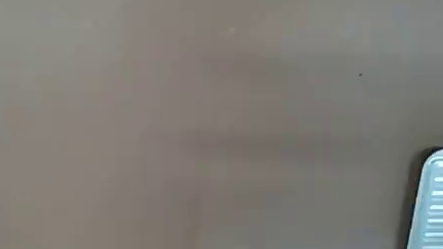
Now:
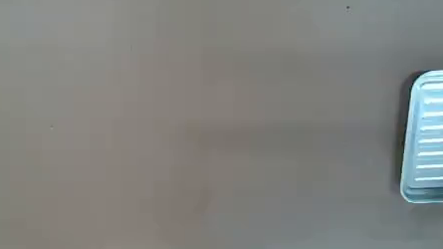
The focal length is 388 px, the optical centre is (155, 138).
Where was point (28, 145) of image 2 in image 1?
out of view
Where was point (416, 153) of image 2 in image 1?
[423, 233]
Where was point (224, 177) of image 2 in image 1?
[214, 247]
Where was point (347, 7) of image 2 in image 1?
[361, 74]
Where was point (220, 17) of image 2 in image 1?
[221, 74]
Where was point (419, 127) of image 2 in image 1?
[428, 206]
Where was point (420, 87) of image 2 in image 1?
[432, 163]
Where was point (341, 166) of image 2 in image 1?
[342, 242]
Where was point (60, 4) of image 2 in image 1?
[41, 47]
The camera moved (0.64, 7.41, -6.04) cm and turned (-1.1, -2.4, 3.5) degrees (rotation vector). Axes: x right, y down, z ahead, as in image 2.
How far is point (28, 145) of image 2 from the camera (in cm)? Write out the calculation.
In image 1: out of view, so can't triangulate
Depth ≈ 59.1 cm
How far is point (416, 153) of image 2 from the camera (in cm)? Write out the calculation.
In image 1: (423, 233)
Lens distortion: small
Without the rotation = (423, 233) rotated by (1.1, 2.4, -3.5) degrees = (452, 211)
Disparity in y = 211 - 153 = 58 px
Pixels from centre = 211 - 138 = 73 px
Depth = (focal length · move down - pixels from centre · move ahead) / disparity = (388 · 7.41 - 73 · (-6.04)) / 58 = (2875.08 - (-440.92)) / 58 = 3316 / 58 = 57.2 cm
